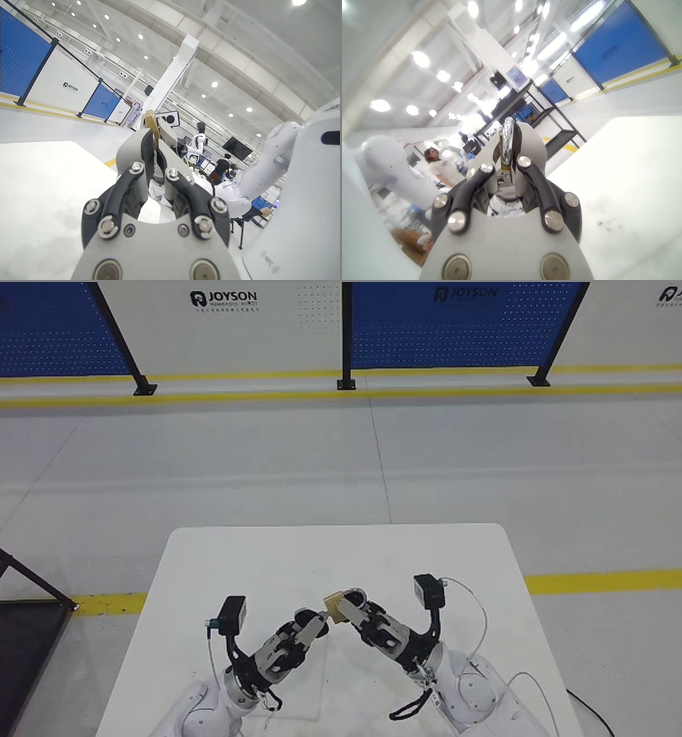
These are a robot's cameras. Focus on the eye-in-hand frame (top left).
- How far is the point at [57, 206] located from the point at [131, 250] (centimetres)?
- around 39.4 centimetres
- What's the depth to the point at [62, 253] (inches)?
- around 9.5 inches
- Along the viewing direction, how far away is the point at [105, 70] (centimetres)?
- around 584.5 centimetres
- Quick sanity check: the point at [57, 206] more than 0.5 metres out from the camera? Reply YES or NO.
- NO
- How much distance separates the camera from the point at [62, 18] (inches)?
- around 212.7 inches
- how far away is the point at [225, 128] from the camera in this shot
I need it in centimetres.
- around 605.3 centimetres
